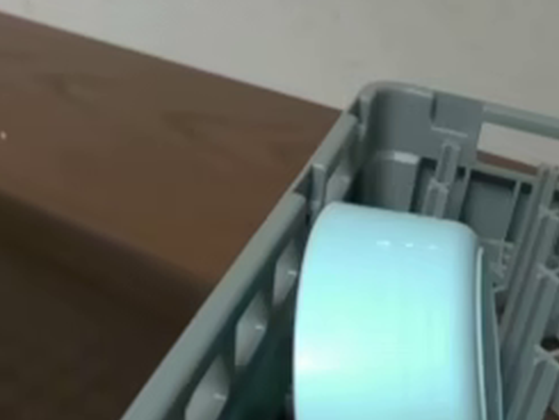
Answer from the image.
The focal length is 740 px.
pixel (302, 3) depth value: 63.0 cm
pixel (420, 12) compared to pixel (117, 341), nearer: pixel (117, 341)
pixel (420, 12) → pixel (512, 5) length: 7.3 cm
